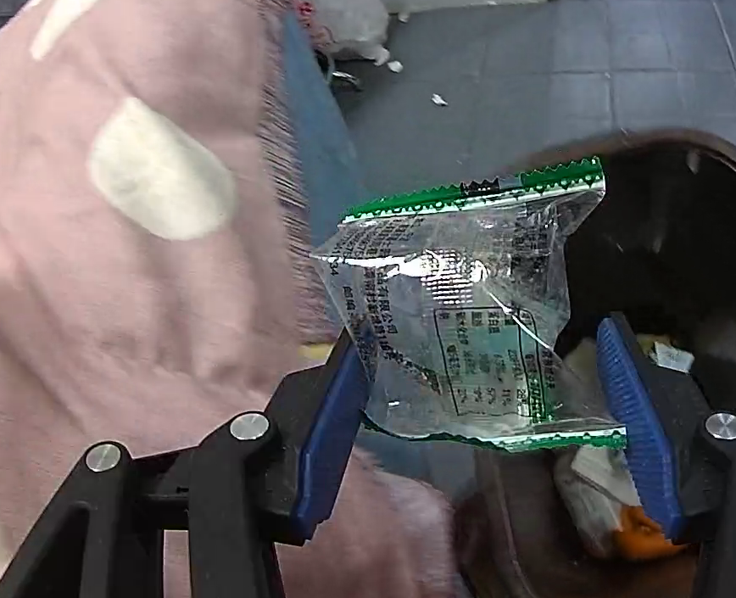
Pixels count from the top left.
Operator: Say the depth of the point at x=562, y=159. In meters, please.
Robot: 0.310 meters
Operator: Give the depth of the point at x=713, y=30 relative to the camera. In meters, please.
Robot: 0.910 meters
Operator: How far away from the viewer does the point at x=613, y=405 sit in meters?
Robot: 0.098 meters
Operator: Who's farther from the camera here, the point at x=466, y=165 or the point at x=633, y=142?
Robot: the point at x=466, y=165
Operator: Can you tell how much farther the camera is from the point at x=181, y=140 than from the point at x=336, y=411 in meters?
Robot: 0.104 meters
